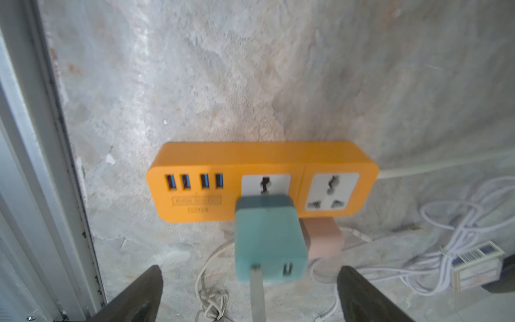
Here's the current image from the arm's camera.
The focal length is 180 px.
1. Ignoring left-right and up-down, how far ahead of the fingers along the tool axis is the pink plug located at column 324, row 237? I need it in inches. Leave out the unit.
1.7
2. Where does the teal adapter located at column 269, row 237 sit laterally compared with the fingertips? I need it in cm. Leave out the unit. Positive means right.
1.1
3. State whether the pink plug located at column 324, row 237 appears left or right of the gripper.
right
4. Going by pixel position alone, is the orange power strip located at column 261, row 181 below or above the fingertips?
above
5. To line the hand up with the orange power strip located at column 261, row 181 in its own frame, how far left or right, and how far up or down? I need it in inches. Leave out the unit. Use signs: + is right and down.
(0.3, -1.0)
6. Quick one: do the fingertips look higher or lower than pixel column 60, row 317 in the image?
higher
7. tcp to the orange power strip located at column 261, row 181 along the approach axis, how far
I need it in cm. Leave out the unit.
4.7
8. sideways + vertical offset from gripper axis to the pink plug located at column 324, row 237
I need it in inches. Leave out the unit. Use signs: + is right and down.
(2.3, 0.8)
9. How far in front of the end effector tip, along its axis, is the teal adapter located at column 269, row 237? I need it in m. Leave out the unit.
0.014
